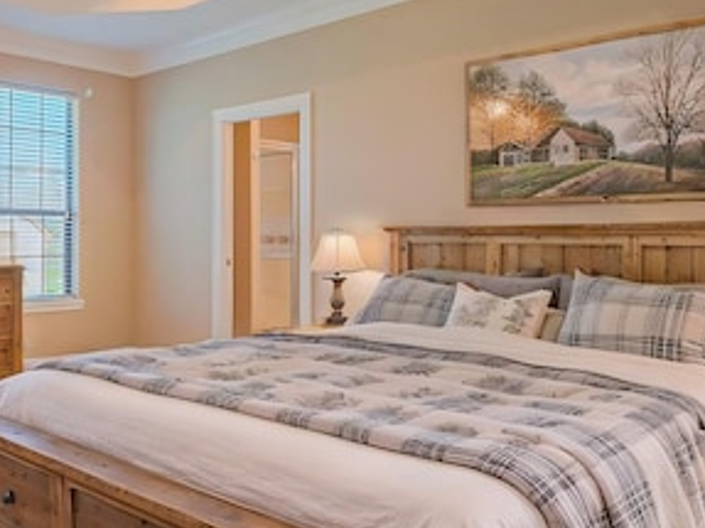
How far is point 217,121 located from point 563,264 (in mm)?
2923

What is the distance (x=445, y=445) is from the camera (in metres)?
2.00

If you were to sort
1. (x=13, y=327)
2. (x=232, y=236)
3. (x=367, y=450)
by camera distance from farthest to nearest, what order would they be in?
(x=232, y=236)
(x=13, y=327)
(x=367, y=450)

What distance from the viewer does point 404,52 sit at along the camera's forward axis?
199 inches

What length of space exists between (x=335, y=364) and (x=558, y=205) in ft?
6.44

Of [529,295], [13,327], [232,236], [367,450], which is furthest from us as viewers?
[232,236]

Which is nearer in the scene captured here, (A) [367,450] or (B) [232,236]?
(A) [367,450]

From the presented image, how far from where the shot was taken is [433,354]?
3.53 metres

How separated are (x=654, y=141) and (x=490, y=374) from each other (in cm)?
185

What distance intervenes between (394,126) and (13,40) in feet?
10.1

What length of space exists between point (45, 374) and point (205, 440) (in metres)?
0.98

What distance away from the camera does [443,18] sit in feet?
16.0

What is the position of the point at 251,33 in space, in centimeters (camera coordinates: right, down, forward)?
(-78, -176, 580)

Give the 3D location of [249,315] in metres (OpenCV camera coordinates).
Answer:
(-0.92, 0.45, 6.70)

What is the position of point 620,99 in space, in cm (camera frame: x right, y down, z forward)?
(133, -86, 433)

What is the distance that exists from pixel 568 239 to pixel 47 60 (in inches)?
166

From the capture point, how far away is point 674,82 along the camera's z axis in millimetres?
4184

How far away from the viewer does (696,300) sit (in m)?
3.60

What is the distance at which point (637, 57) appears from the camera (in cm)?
426

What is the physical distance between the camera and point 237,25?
580 centimetres

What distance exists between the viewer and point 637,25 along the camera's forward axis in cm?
427

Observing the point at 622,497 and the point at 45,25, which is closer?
the point at 622,497

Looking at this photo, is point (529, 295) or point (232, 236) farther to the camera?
point (232, 236)
